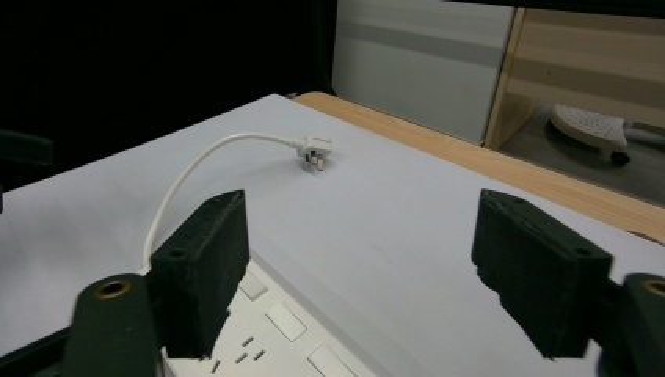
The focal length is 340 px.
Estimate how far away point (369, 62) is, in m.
1.65
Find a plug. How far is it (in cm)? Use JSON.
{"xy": [314, 146], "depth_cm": 40.0}
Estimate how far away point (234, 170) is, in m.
0.42
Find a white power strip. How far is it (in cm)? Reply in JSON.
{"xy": [275, 341], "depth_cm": 21.8}
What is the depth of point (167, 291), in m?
0.07
